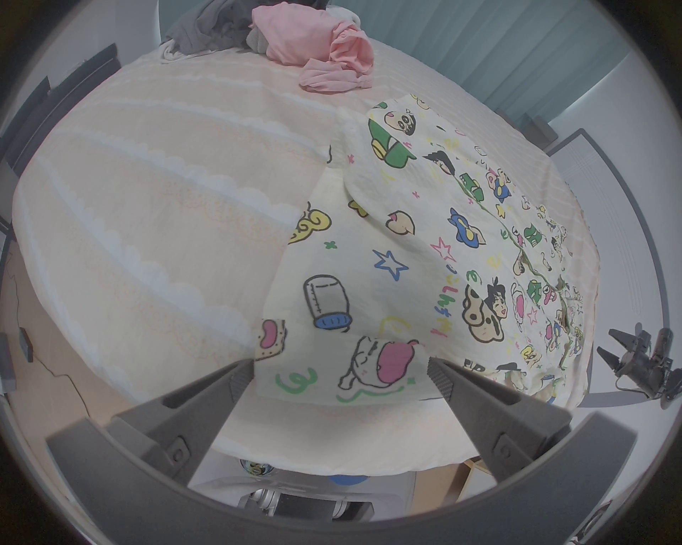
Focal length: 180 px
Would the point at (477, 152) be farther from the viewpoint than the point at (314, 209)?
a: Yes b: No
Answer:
a: Yes
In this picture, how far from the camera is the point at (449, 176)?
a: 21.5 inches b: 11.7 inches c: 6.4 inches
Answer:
c: 6.4 inches
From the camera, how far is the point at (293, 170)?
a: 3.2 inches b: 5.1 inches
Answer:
b: 5.1 inches
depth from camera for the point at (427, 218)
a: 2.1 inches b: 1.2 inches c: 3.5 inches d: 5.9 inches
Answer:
d: 5.9 inches
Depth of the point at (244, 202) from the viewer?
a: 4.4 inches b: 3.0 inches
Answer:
a: 4.4 inches
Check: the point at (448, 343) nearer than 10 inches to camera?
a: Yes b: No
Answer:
a: Yes
